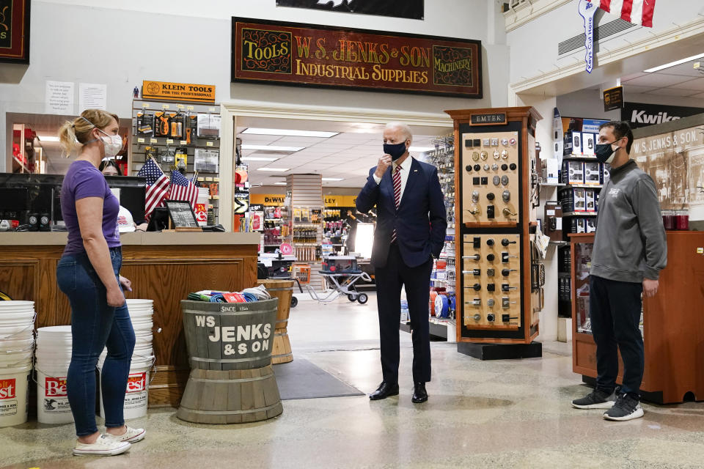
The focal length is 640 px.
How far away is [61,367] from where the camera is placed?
3.32 metres

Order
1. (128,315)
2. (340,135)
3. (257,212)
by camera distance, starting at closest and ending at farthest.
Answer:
1. (128,315)
2. (257,212)
3. (340,135)

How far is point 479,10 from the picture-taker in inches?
276

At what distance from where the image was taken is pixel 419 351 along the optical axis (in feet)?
12.7

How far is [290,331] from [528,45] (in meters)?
4.30

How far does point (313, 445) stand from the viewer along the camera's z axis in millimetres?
2982

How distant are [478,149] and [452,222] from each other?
1.25 metres

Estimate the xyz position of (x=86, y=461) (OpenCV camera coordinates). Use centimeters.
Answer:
(-114, 98, 274)

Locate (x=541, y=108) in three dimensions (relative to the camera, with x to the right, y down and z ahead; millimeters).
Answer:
(2069, -1373, 6953)

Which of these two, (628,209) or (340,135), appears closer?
(628,209)

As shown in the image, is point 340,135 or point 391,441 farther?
point 340,135

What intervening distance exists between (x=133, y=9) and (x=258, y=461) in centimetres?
485

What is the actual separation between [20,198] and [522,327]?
4.01 metres

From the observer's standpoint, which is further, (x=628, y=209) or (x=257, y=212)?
(x=257, y=212)

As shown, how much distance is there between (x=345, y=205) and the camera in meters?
23.5

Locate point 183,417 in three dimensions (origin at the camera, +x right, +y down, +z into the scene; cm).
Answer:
(-89, 97, 336)

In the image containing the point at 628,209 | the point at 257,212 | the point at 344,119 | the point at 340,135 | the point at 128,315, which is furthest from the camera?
the point at 340,135

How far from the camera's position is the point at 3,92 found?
18.6ft

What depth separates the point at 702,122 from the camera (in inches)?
161

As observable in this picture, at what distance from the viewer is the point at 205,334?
3.31 meters

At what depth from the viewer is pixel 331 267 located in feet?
40.0

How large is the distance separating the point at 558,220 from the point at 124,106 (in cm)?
458

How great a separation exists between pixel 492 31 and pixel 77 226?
18.1 ft
